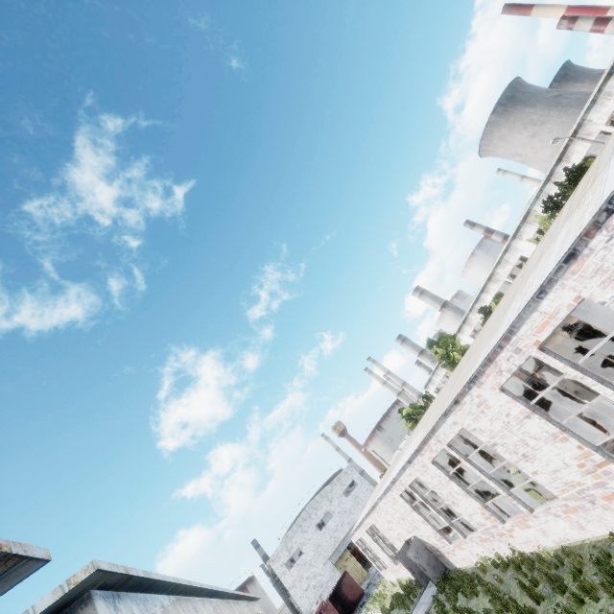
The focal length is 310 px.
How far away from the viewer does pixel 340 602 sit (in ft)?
119

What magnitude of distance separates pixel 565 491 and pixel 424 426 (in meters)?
6.82

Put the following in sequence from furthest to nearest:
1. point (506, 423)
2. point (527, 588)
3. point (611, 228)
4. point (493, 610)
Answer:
point (493, 610)
point (527, 588)
point (506, 423)
point (611, 228)

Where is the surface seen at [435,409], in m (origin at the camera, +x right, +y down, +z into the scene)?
(6.34, 5.06, 15.20)

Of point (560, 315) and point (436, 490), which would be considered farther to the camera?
point (436, 490)

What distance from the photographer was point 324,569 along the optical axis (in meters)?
43.8

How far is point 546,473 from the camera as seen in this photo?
359 inches

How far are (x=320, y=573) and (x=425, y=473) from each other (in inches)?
1661

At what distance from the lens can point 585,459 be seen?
26.1 ft

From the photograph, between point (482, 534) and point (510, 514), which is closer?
point (510, 514)

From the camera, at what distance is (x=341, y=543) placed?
4569 cm

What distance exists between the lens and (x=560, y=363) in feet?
23.6

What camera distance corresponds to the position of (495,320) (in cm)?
1103

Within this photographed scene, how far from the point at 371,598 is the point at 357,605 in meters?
9.09

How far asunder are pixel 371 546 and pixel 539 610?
2159cm

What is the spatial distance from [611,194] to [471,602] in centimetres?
1644

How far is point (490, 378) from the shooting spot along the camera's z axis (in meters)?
8.83

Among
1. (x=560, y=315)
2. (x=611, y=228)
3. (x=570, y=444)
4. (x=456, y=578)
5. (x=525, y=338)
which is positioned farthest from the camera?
(x=456, y=578)

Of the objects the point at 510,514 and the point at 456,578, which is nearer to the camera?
the point at 510,514

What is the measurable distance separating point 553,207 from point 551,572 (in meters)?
18.3

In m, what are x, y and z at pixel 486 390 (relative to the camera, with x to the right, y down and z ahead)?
(5.36, 2.50, 9.16)

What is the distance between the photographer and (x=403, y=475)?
15.8 meters

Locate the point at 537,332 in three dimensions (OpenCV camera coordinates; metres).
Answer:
(5.42, 0.60, 7.21)
